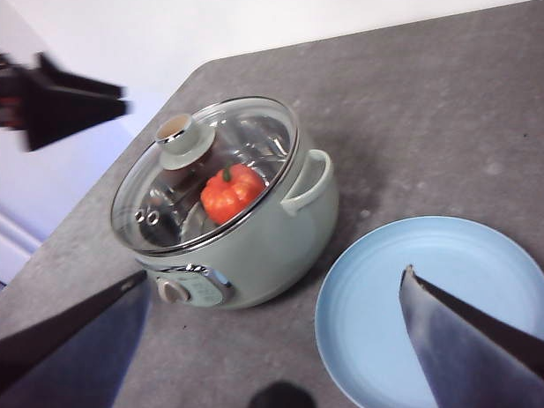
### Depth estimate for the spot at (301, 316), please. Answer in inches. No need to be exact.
Around 17 inches

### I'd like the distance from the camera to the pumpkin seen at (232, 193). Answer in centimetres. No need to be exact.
Around 45 centimetres

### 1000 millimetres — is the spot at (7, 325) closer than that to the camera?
Yes

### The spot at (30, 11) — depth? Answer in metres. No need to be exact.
Around 1.17 metres

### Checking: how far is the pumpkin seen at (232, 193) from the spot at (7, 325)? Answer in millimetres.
Around 507 millimetres

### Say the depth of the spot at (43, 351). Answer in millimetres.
Around 68 millimetres

